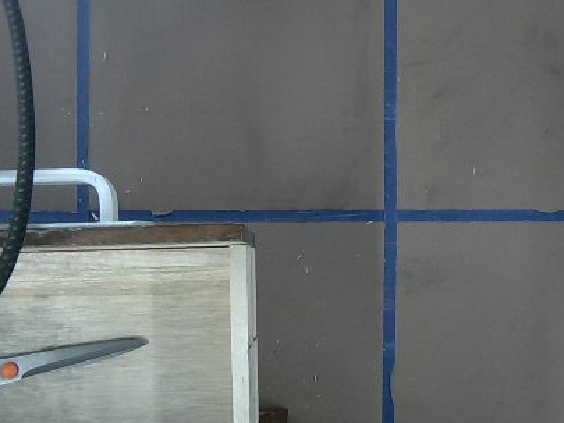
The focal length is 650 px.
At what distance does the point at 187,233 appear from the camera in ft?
1.263

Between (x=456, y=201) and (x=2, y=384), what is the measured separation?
347 millimetres

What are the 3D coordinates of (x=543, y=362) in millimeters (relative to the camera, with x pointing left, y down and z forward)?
(-209, 121, 503)

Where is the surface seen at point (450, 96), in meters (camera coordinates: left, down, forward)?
(-0.133, -0.091, 0.514)

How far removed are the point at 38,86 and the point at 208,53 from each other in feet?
0.447

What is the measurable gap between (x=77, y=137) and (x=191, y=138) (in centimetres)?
9.0

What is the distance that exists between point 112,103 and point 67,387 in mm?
232

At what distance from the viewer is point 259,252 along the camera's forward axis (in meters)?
0.514

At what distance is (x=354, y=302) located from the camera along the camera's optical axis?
0.510 meters

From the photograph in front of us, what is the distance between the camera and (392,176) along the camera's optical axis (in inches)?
20.19

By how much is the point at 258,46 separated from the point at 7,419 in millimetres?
322

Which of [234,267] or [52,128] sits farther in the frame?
[52,128]

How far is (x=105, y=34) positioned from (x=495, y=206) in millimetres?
336

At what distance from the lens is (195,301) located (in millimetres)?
388

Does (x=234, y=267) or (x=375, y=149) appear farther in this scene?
(x=375, y=149)

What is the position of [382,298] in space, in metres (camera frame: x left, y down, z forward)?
(-0.080, 0.069, 0.509)

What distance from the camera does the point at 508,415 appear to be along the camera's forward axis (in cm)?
50.3

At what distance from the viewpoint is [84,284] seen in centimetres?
38.9

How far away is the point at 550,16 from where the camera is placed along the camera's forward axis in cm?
51.3

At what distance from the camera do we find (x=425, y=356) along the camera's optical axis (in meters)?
0.507

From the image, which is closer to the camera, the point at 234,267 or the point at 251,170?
the point at 234,267
